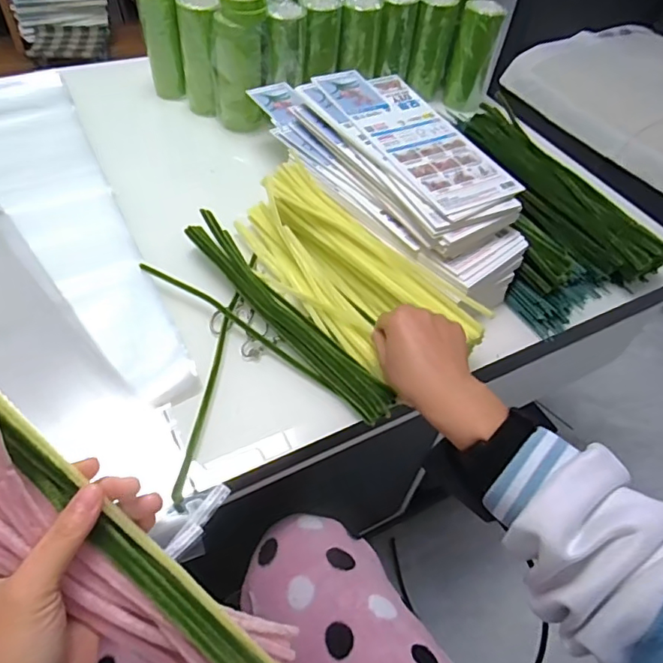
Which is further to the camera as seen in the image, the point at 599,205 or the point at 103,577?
the point at 599,205

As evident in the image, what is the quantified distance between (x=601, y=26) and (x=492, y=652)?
5.687 ft

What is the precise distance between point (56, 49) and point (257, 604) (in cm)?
188.6

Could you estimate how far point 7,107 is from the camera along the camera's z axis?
2.435ft

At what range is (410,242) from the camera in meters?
0.560

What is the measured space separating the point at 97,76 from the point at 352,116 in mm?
464

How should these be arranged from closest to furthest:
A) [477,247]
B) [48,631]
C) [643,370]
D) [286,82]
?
[48,631]
[477,247]
[286,82]
[643,370]

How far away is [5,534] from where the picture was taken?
9.71 inches

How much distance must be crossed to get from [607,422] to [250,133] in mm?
993

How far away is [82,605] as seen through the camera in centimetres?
27.2

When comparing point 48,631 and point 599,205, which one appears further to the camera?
point 599,205

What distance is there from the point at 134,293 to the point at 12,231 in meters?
0.174

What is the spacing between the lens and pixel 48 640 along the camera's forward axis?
0.794ft

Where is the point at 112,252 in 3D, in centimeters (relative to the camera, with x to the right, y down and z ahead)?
(-24.1, -8.7, 58.0)

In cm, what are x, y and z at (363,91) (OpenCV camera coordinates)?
(3.9, -29.9, 65.9)

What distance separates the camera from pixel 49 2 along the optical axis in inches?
72.91

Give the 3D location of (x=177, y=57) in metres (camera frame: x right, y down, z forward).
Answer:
(-0.226, -0.403, 0.773)

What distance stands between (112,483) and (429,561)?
78.3cm

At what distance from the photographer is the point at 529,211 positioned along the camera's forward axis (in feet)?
2.234

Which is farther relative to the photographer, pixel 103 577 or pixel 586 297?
pixel 586 297

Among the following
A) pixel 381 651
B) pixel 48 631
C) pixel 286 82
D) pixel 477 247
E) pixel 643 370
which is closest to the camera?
pixel 48 631

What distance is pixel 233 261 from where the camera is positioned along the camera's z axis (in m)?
0.566

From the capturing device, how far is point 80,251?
0.576 metres
